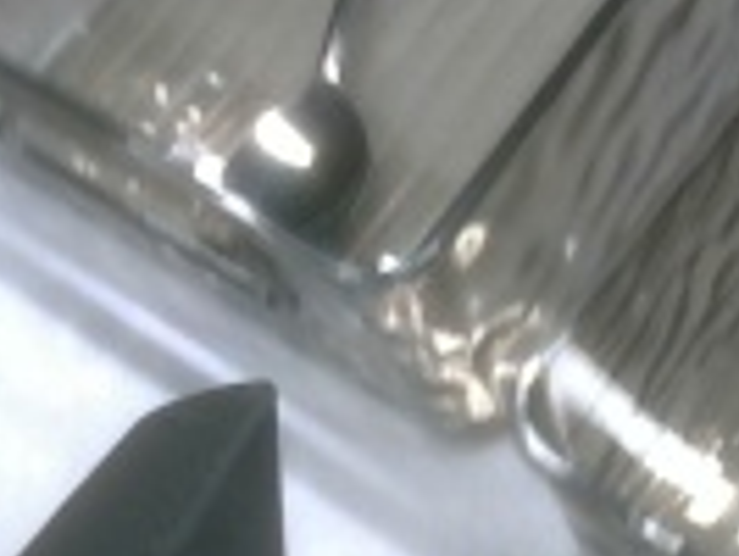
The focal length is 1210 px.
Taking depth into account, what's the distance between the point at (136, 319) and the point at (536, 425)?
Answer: 13.8 cm
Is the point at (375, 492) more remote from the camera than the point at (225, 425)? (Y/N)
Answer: Y
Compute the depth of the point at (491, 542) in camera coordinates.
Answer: 22.8 cm
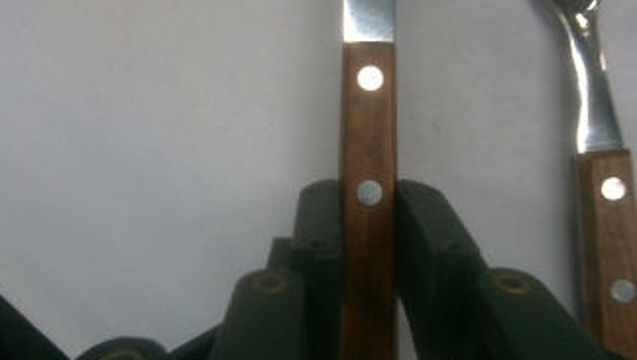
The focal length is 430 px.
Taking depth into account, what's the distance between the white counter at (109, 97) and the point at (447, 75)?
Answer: 10.7 cm
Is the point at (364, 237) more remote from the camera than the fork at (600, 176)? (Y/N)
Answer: N
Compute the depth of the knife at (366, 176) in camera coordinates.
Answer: 8.5 cm
